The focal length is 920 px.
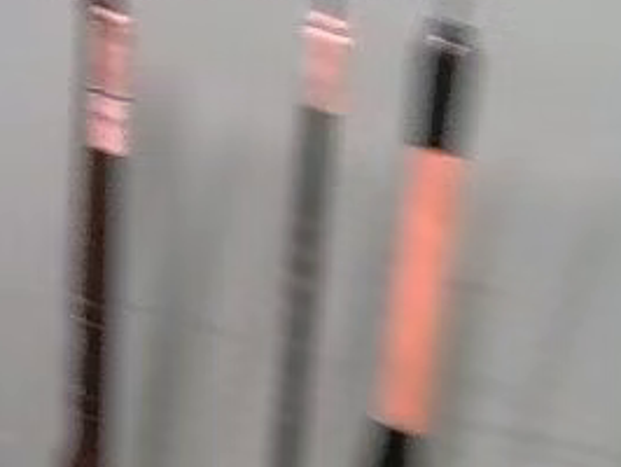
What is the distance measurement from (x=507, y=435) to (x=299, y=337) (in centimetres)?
10.8

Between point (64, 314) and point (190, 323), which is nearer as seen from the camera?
point (190, 323)

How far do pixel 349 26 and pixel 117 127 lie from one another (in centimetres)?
11.8

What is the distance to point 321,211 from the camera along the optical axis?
17.66 inches

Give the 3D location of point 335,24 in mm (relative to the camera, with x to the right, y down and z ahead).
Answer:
(10, -96, 440)

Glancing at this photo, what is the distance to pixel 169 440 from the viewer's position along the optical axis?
50.4 centimetres

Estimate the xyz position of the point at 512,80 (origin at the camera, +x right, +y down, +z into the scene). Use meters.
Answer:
(0.080, -0.061, 0.400)

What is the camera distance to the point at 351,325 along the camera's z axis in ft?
1.46

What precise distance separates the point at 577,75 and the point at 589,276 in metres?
0.08

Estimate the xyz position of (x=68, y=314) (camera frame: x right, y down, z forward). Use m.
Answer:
(-0.144, 0.048, 0.536)

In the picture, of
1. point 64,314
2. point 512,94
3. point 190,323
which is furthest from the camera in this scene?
point 64,314

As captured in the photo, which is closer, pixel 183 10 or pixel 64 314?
pixel 183 10

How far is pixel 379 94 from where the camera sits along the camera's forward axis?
0.43 m

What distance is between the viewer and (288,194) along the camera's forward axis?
18.02 inches

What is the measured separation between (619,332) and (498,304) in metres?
0.05

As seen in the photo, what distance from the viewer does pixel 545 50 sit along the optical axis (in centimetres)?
39.3

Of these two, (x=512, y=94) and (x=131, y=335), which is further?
(x=131, y=335)

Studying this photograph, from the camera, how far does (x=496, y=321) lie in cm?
40.9

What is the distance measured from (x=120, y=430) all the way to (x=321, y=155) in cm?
20.3

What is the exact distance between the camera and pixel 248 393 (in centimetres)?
47.6

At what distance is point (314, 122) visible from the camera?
17.61 inches

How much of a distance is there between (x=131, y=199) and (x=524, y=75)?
0.712 feet

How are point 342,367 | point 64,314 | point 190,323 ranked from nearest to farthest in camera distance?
point 342,367, point 190,323, point 64,314
